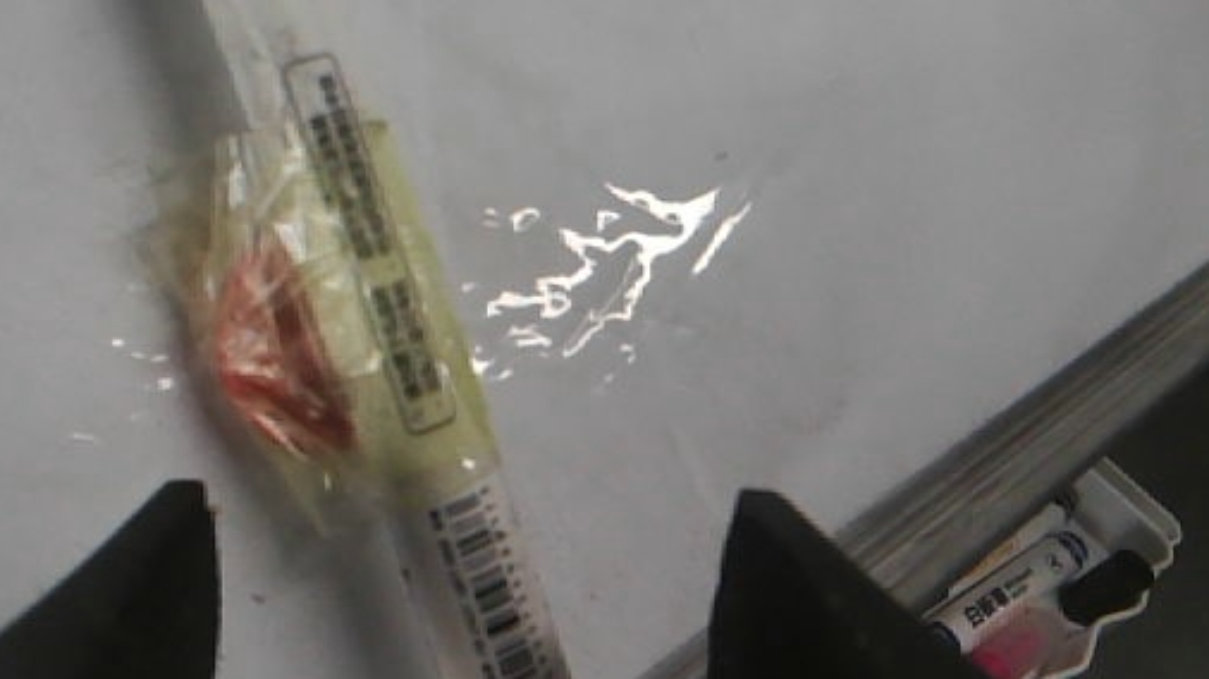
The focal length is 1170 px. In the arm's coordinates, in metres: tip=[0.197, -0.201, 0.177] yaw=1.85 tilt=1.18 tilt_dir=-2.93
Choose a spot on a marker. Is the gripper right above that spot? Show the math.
Marker: pixel (357, 283)
Going straight down, the gripper lands at: (435, 670)
Offset right in the picture ~ -0.014 m
Offset up in the picture ~ 0.026 m
Picture right, in the arm's axes = (cos(yaw), sin(yaw)) = (cos(1.85), sin(1.85)) = (-0.276, 0.961)
Picture up, in the arm's axes = (-sin(yaw), cos(yaw)) = (-0.961, -0.276)
Move = offset right * picture right + offset up * picture up = -0.014 * (-0.276, 0.961) + 0.026 * (-0.961, -0.276) = (-0.021, -0.021) m
Target = tip + move = (0.197, -0.201) + (-0.021, -0.021) = (0.176, -0.222) m
Distance to move = sqrt((-0.021)**2 + (-0.021)**2) = 0.030 m
Lined up (within 0.02 m)? 0.030 >= 0.02, so no
